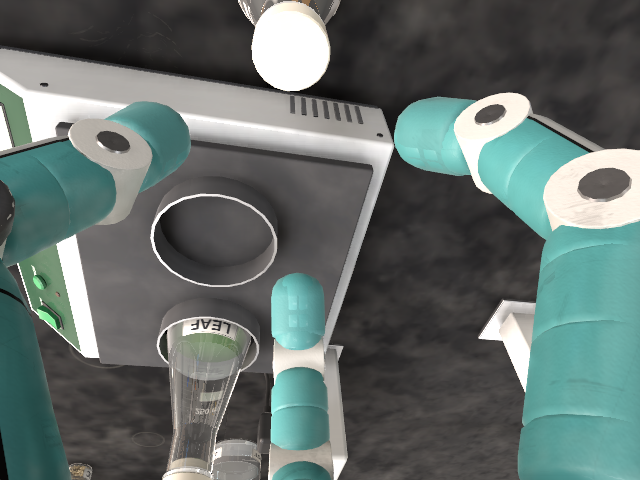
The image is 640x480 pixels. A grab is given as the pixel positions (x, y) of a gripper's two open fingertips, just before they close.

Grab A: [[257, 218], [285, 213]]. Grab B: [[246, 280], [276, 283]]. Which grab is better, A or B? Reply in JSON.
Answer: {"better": "A", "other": "misses"}

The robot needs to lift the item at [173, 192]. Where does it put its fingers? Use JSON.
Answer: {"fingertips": [[257, 236], [289, 241]]}

